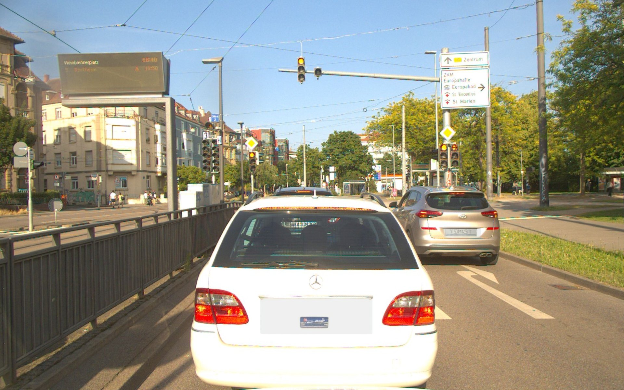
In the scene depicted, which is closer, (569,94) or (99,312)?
(99,312)

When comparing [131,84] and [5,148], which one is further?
[5,148]

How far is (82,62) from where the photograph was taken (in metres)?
8.28

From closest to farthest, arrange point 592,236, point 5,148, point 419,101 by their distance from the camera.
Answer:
point 592,236, point 5,148, point 419,101

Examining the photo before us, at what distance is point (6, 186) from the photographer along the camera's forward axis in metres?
49.9

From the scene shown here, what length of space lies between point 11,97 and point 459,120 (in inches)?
1705

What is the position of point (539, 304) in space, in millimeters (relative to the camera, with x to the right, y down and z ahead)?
(3095, 1498, 7316)

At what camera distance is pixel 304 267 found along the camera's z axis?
3.31 m

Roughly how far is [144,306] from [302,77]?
1392 centimetres

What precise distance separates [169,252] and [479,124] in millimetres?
45355

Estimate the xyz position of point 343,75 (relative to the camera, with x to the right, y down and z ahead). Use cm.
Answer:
(96, -407, 1923)

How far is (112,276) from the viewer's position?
5431 millimetres

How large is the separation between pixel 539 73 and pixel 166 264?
27.9m

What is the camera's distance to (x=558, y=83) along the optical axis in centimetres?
2657

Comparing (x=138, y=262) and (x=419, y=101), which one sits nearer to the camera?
(x=138, y=262)

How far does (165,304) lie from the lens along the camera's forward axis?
21.4ft

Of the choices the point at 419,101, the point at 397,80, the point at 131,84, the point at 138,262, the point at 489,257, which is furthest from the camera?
the point at 419,101

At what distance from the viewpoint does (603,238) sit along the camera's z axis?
1347 cm

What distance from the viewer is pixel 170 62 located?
8.77 metres

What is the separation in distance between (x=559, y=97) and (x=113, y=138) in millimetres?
62891

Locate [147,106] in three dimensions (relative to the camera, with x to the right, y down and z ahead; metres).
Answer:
(-2.76, -1.33, 8.53)

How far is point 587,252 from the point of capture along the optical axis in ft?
36.1

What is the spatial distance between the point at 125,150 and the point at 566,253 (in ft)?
233
